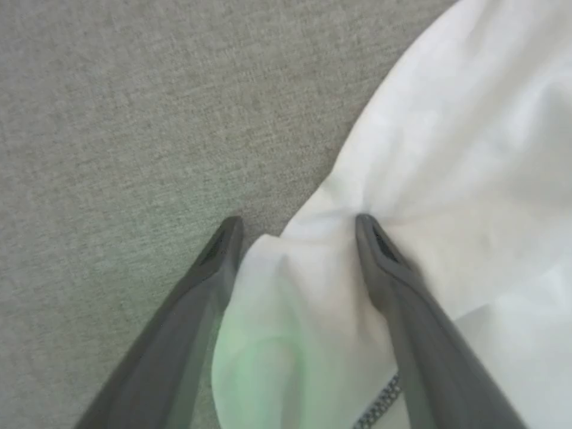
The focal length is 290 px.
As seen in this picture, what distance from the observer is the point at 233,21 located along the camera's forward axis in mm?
85

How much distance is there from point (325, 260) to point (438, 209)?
0.140 ft

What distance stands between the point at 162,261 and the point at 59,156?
51 millimetres

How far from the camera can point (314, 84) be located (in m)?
0.09

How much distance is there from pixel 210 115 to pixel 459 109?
0.08 m

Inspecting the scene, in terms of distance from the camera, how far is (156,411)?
53mm

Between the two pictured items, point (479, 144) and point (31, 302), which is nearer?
point (479, 144)

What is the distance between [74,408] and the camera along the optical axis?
12.1 centimetres

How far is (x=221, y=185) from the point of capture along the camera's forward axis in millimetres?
94

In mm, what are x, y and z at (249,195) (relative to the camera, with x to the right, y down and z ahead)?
(-12, -6, 94)

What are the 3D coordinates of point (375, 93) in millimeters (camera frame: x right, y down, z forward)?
(27, -37, 86)

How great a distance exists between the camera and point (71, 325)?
112mm

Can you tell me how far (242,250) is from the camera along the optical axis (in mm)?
99

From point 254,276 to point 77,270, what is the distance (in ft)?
0.22

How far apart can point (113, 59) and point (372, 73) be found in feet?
0.27

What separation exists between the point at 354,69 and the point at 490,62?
0.149 ft

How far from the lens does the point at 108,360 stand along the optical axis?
11.3 cm

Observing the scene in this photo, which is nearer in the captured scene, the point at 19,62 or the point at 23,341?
the point at 19,62

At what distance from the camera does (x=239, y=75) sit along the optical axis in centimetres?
8.7

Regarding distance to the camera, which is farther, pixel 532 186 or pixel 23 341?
pixel 23 341

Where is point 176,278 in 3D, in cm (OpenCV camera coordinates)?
(-3.8, 2.2, 10.2)
